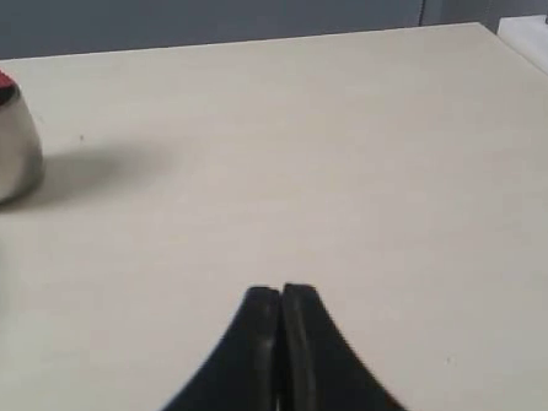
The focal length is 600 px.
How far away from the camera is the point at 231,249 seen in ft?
1.321

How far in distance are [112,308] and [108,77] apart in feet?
1.014

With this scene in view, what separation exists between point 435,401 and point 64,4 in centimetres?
77.8

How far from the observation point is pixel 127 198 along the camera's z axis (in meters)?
0.448

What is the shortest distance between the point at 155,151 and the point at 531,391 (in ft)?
1.054

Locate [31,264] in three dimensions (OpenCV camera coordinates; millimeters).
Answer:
(-155, 37, 396)

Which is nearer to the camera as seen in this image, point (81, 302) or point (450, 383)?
point (450, 383)

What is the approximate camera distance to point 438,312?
0.357m

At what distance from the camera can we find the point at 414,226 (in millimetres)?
416

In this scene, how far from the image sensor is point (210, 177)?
1.530 feet

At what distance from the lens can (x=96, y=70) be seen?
0.613 metres

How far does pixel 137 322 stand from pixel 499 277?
22.0 cm

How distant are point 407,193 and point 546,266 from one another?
0.106 m

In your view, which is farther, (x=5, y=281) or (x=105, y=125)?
(x=105, y=125)

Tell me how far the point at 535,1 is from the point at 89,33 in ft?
2.202

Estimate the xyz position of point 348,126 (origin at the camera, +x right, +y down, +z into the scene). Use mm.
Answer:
(65, -68, 520)

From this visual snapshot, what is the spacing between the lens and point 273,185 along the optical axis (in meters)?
0.455

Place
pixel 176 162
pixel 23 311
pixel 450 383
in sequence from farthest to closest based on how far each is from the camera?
pixel 176 162 > pixel 23 311 > pixel 450 383

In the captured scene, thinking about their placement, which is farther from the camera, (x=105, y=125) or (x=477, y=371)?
(x=105, y=125)

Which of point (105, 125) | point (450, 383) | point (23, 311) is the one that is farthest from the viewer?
point (105, 125)

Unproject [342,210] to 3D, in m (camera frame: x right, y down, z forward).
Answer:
(0.049, 0.003, 0.432)

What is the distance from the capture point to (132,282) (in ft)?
1.249

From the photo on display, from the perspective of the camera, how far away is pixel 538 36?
632 millimetres
